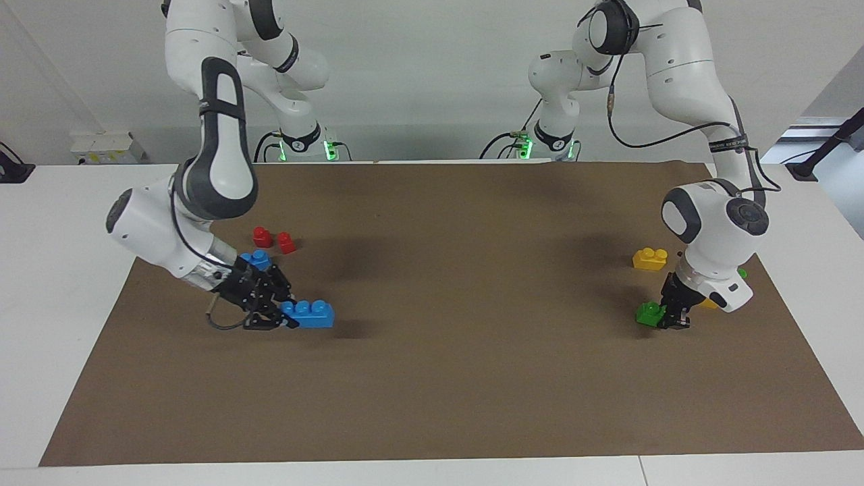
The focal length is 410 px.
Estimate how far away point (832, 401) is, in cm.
86.5
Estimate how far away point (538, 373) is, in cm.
88.4
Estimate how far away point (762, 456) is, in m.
0.800
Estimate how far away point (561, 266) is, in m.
1.042
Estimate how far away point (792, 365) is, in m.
0.907
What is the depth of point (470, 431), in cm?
81.3
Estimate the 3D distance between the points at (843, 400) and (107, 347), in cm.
156.8
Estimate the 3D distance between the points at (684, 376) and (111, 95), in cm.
220.8
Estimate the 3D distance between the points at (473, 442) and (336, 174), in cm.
80.1
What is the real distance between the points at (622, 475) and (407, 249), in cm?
65.7
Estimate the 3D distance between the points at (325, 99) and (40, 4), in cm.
97.4
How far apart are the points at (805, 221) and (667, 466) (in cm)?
84.8
